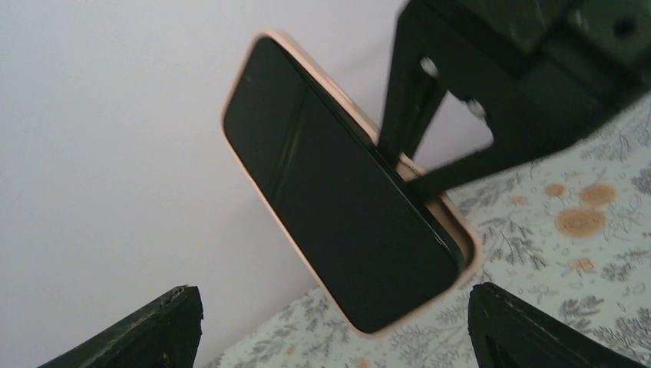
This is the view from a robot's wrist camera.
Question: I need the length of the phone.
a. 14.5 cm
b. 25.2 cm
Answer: a

